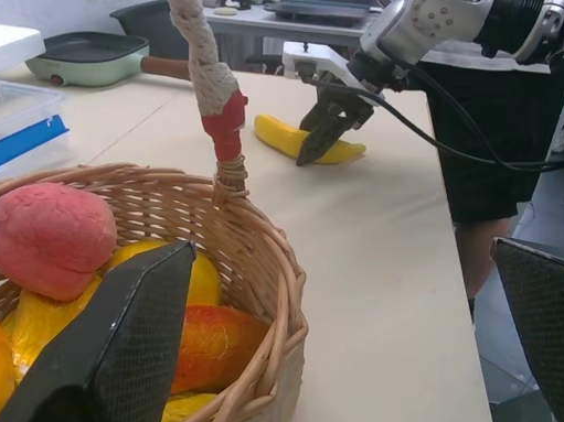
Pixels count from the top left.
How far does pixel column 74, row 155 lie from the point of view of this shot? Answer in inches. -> about 20.8 in
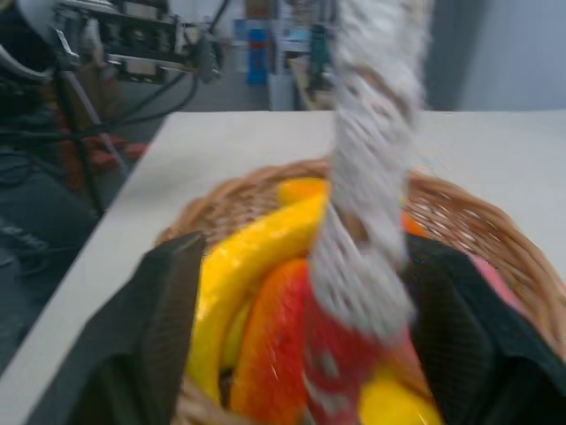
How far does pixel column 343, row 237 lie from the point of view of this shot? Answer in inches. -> about 2.9 in
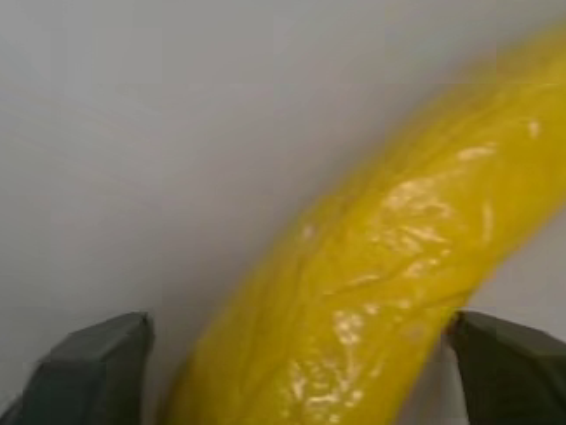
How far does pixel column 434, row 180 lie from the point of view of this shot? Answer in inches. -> about 3.2 in
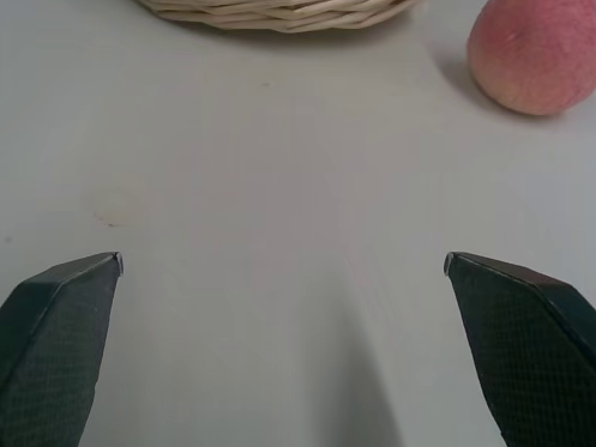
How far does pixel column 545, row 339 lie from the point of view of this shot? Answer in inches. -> about 2.8 in
